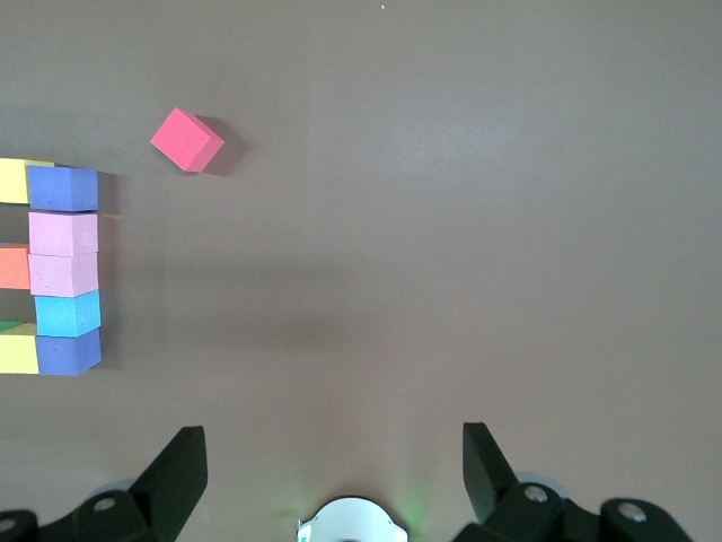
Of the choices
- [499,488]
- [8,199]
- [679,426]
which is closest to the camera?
[499,488]

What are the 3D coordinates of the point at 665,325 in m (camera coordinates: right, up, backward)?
(0.475, -0.083, -0.681)

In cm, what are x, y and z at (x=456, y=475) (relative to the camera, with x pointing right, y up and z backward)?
(15.7, -34.5, -73.7)

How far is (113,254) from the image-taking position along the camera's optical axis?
2.228 ft

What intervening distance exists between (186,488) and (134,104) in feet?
2.158

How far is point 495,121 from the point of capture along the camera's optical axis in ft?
2.073

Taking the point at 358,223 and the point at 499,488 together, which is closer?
the point at 499,488

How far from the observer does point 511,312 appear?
684 mm

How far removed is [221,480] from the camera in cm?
74.9

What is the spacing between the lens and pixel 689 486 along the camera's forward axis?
73.1cm

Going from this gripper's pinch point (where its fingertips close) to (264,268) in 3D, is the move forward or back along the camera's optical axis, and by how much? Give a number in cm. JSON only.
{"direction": "forward", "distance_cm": 51.5}

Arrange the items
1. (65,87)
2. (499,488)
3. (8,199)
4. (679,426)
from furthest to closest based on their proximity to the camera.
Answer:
(679,426) → (65,87) → (8,199) → (499,488)

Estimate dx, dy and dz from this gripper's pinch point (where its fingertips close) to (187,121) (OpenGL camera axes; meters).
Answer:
(-0.224, 0.262, -0.417)

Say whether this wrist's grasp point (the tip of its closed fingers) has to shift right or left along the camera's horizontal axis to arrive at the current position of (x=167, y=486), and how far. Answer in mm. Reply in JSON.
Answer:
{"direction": "left", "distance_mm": 43}

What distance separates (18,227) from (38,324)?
0.531 feet

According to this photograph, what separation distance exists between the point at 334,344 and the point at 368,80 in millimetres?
401

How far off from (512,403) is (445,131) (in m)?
0.445

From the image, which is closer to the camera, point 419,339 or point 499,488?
point 499,488

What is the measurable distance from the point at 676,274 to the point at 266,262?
0.632 m

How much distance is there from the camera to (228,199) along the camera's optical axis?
66.0 centimetres

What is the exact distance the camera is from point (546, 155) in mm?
639

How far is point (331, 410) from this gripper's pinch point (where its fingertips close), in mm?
583

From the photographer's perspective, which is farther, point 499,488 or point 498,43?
point 498,43

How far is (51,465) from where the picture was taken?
75.1 centimetres

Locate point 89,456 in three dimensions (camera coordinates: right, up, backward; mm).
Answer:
(-473, -317, -746)

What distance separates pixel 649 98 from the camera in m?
0.621

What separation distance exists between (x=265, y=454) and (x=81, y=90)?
2.082 feet
